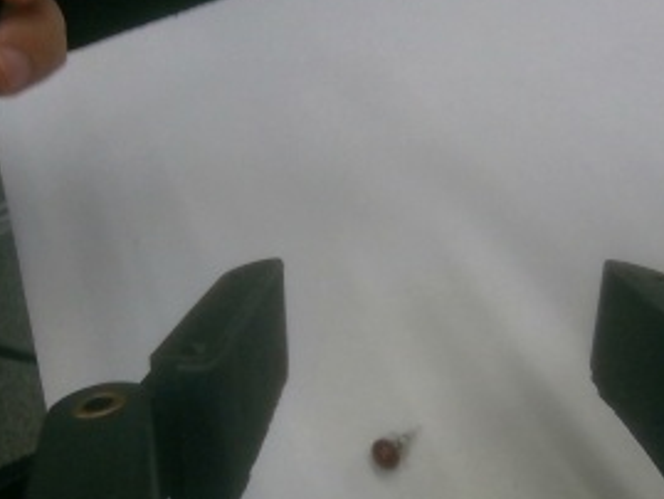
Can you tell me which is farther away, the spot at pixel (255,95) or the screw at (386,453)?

The spot at pixel (255,95)

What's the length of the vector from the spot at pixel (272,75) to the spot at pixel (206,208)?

Approx. 10.0 centimetres

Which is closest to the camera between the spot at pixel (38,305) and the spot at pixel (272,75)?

The spot at pixel (38,305)

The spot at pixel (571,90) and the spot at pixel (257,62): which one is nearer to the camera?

The spot at pixel (571,90)

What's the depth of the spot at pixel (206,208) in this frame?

Approx. 27.4 centimetres

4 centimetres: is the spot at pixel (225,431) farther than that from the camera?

Yep

